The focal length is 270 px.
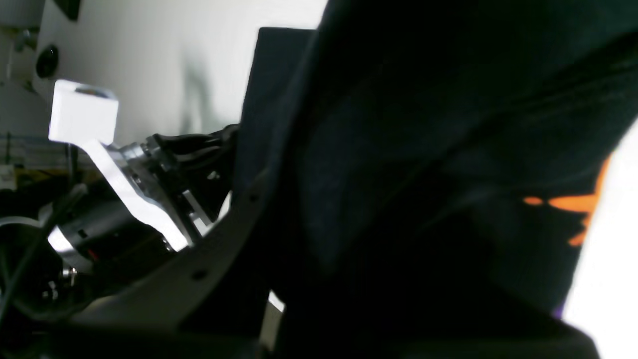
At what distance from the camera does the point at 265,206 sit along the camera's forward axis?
82mm

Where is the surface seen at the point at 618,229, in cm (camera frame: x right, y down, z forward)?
(14.4, 2.4, 12.9)

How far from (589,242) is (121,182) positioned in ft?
0.853

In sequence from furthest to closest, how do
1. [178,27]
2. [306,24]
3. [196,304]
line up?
[178,27] > [306,24] > [196,304]

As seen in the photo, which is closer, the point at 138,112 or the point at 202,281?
the point at 202,281

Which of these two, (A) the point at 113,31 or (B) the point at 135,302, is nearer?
(B) the point at 135,302

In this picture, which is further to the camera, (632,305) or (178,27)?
(178,27)

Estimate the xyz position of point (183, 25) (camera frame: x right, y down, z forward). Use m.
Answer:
(-0.158, -0.178, 0.314)

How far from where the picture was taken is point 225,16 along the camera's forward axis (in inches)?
10.72

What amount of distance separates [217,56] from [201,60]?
0.093 ft

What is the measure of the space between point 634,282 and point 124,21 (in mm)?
591

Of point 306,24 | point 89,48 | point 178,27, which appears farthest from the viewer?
point 89,48

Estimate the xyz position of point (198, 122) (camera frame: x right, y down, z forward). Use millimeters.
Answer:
(-136, -65, 307)

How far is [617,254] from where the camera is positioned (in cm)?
13.0

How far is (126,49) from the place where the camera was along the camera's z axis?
0.399m

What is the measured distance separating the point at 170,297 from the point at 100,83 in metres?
0.560

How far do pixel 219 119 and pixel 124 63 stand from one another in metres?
0.245

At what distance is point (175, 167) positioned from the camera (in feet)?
0.645

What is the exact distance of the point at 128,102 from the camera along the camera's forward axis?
0.401 meters

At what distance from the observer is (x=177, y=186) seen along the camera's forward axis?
7.70 inches

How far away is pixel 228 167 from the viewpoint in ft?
0.712

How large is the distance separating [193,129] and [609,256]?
0.353 meters

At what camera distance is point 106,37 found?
1.436 ft
